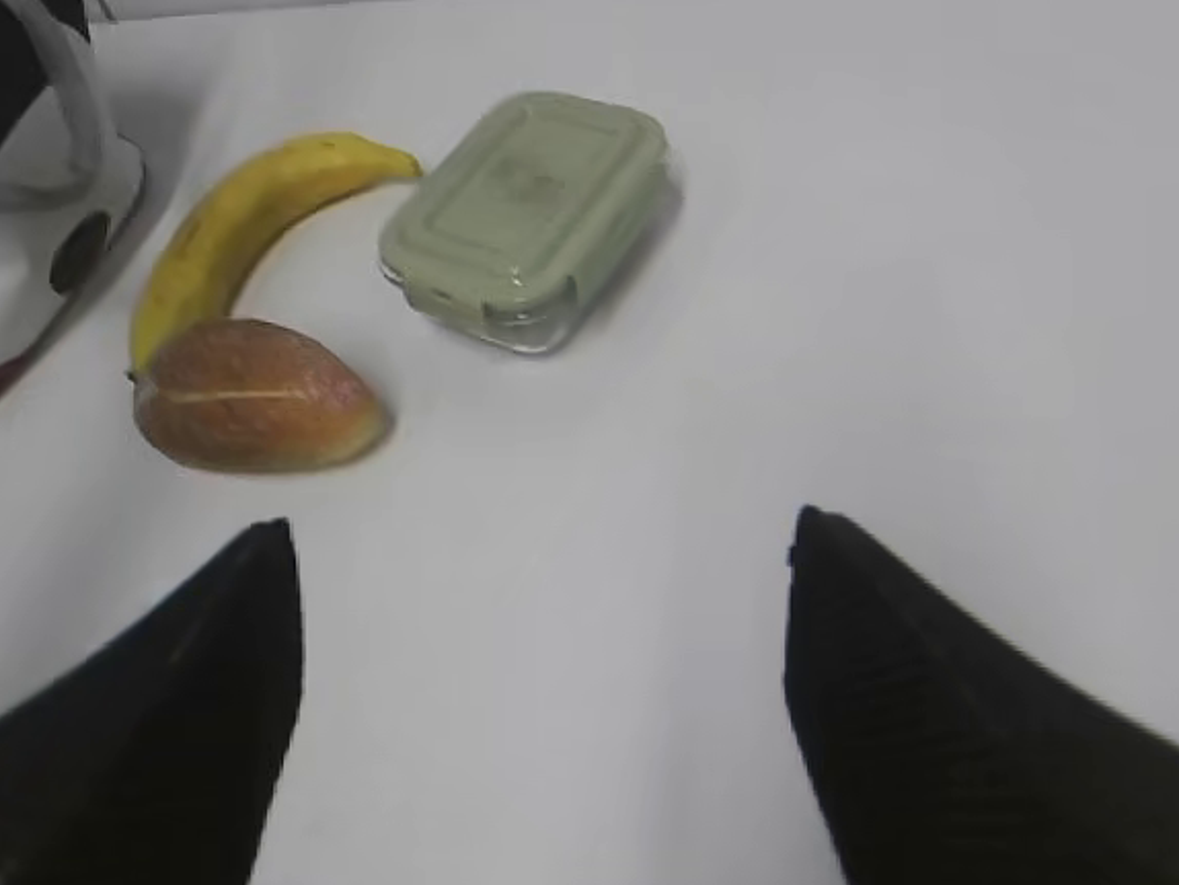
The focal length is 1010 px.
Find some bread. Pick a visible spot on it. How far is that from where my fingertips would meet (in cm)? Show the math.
Where the fingertips would meet: at (541, 588), depth ≈ 12.1 cm
Bread: at (261, 399), depth ≈ 42.5 cm
Ahead = object depth − fingertip depth = 42.5 − 12.1 = 30.4 cm
Right of the fingertips ≈ -12.1 cm
Down from the fingertips ≈ -1.6 cm
Distance = √(ahead² + right² + down²) = √(30.4² + (-12.1)² + (-1.6)²) = 32.8 cm
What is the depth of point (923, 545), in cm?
38.9
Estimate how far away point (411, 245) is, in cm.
46.0
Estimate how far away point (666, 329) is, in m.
0.481
